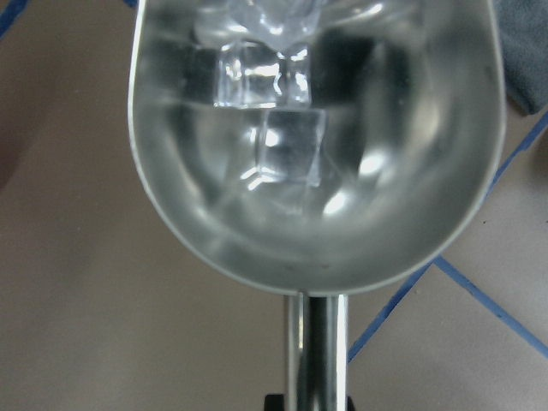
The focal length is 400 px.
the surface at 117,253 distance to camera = 32.3 cm
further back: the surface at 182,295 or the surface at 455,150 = the surface at 182,295
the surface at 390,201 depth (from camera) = 12.8 cm
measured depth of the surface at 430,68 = 13.7 cm
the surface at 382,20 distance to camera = 13.9 cm
